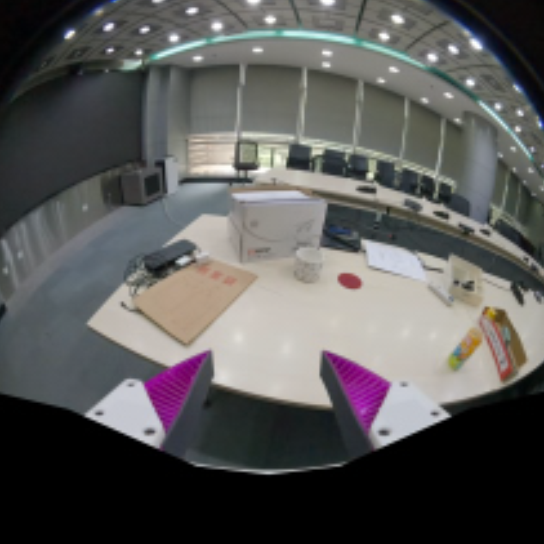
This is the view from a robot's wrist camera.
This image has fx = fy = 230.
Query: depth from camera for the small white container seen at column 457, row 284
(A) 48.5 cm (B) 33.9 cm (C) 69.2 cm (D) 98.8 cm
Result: (C)
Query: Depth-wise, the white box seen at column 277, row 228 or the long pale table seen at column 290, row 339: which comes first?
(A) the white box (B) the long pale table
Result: (B)
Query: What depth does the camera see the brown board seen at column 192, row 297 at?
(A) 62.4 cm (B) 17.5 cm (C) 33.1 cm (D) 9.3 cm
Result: (A)
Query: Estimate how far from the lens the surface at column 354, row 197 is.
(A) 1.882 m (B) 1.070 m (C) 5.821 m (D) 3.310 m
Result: (A)
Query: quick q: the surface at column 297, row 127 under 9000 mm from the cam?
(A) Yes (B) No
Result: (A)
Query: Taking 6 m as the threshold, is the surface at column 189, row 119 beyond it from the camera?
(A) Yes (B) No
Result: (B)
